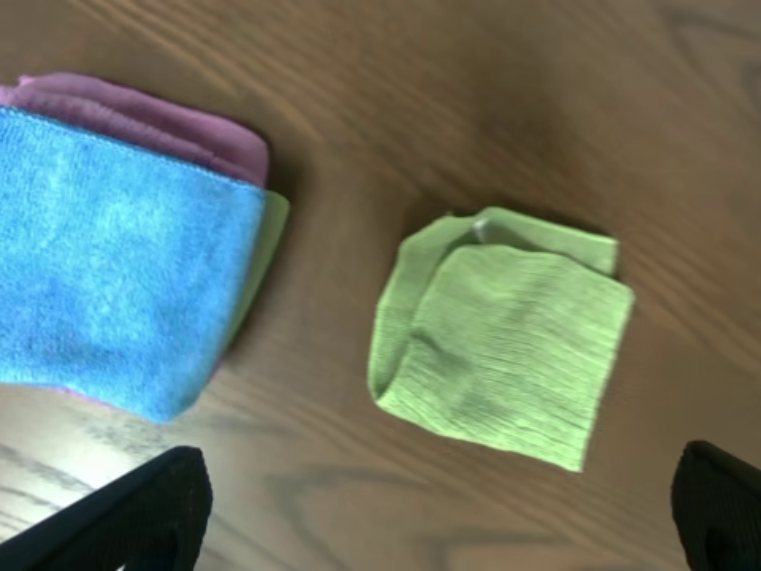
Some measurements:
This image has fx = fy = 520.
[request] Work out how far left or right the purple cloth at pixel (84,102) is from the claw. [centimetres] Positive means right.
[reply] -18.4
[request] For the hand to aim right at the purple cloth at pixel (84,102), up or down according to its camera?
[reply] up
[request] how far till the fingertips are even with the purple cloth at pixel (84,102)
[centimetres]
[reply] 21.5
